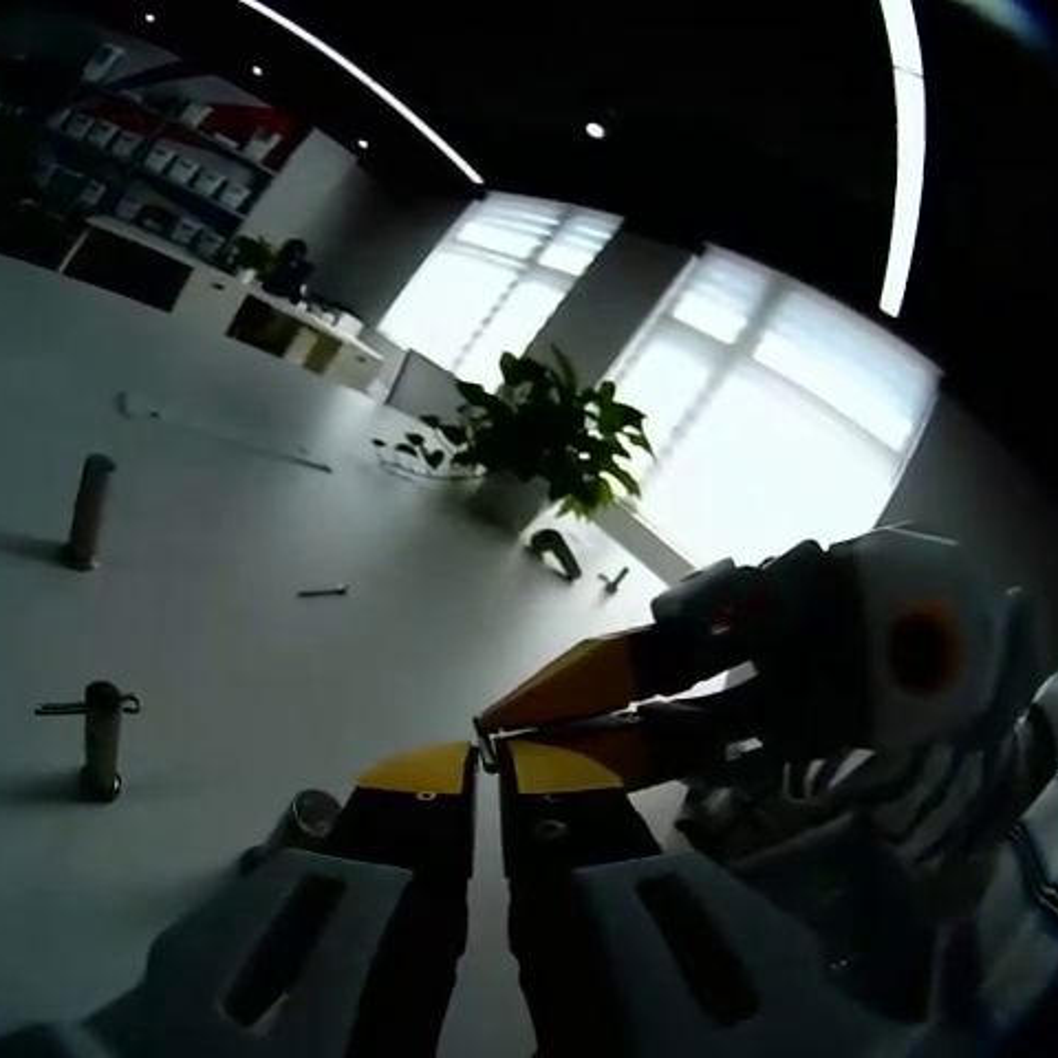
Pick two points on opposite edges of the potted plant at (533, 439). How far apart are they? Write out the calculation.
Physical size ≈ 40.3 cm
Opposite edges: (458, 384), (614, 499)
Apparent size = sqrt((614 - 458)^2 + (499 - 384)^2) = 194 px
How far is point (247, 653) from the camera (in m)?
0.247
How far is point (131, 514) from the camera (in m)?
0.263
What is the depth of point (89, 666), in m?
0.159
